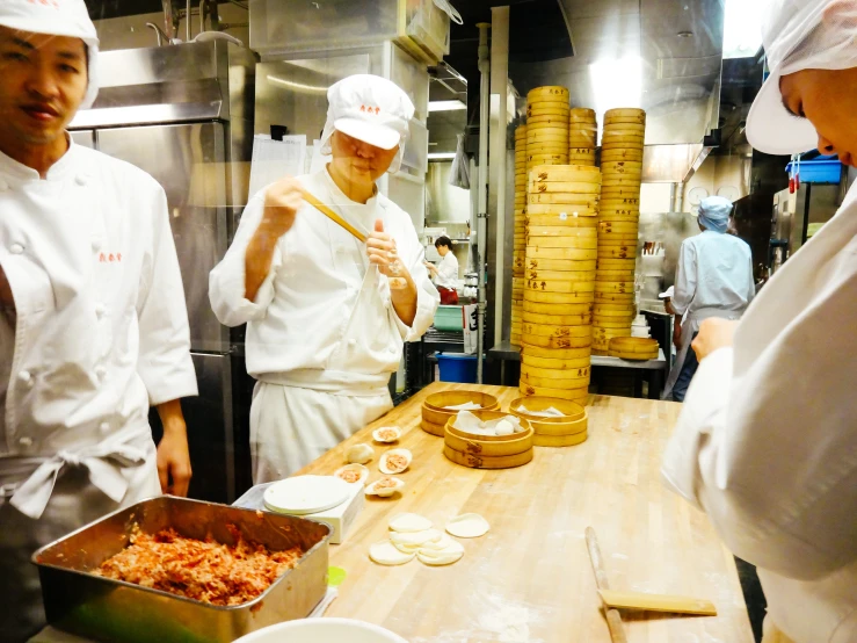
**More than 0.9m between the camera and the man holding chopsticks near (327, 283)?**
Yes.

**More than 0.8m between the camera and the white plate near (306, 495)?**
Yes.

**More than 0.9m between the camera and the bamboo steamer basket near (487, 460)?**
Yes.

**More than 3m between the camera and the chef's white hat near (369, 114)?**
No.

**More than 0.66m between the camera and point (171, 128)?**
Yes.

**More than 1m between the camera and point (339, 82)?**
Yes.

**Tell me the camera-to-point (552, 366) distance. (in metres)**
2.45

